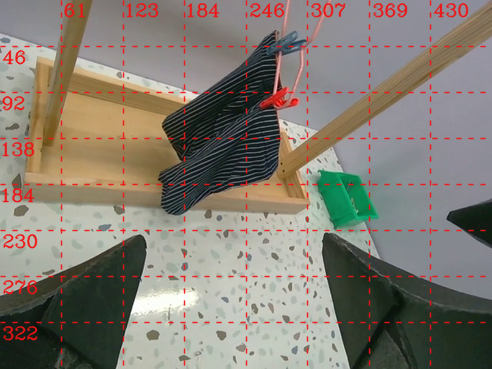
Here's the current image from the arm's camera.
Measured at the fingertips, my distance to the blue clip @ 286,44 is 31.9 cm.
